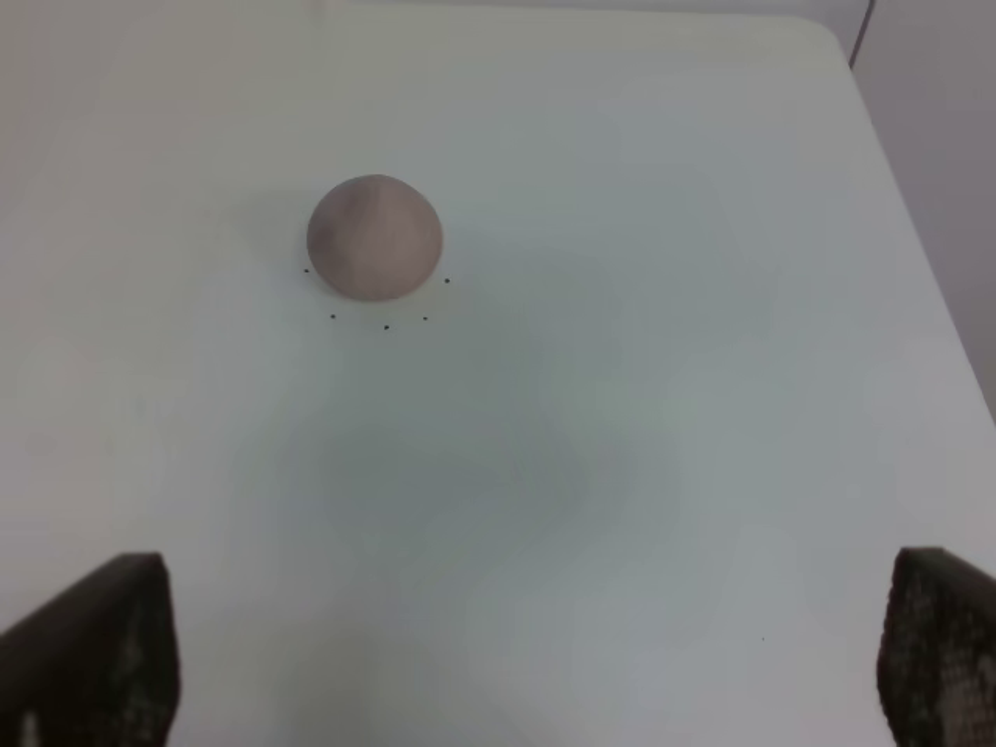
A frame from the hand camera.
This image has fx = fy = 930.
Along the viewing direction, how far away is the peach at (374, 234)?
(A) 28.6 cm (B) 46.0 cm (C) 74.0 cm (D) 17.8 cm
(B) 46.0 cm
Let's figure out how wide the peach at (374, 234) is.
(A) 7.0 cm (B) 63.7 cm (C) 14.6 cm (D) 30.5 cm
(A) 7.0 cm
